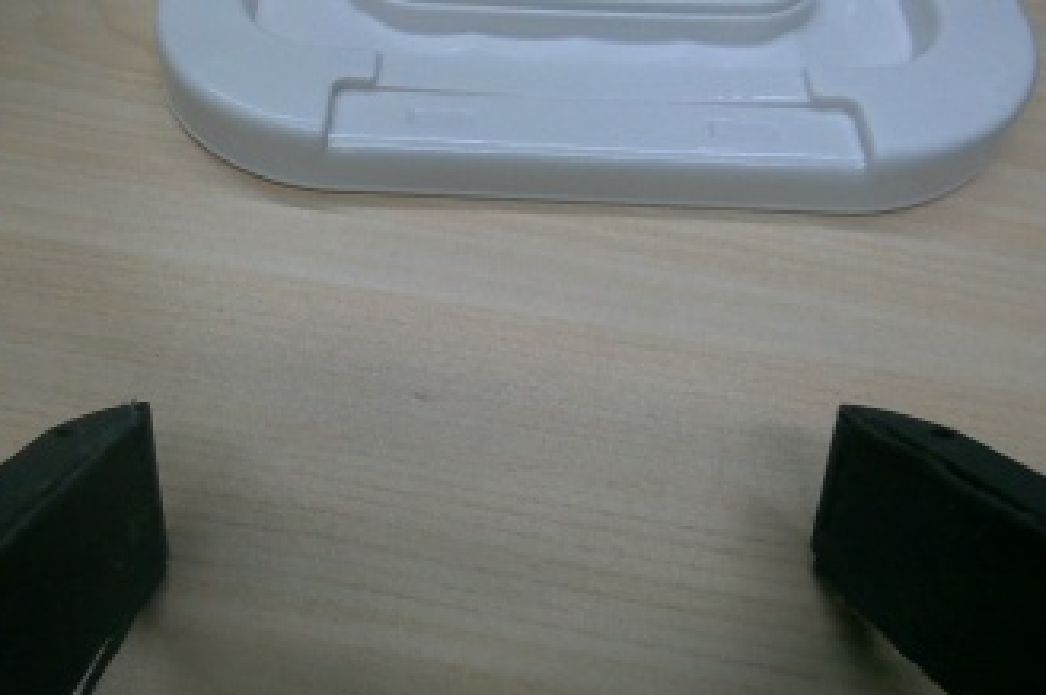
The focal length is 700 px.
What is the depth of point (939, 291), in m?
0.118
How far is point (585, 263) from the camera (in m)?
0.121
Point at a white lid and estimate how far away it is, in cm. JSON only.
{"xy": [782, 103], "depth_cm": 12.5}
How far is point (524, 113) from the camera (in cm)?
12.4
